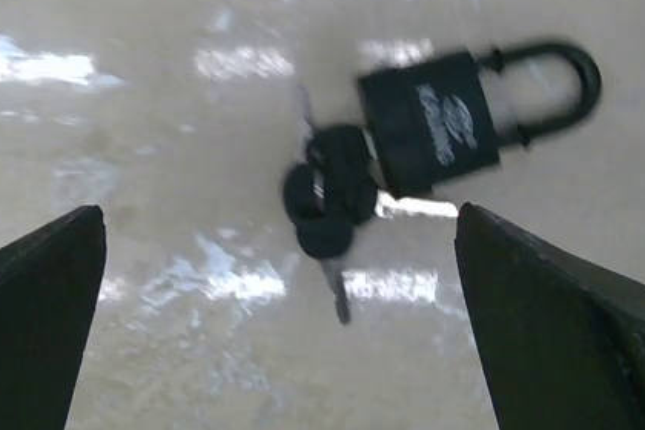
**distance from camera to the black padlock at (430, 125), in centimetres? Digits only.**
24.6

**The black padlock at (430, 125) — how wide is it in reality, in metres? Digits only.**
0.045

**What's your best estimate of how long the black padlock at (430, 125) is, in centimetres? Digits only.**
10.3

